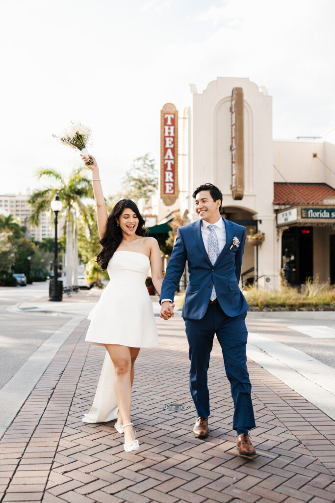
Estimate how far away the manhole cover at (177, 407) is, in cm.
467.6
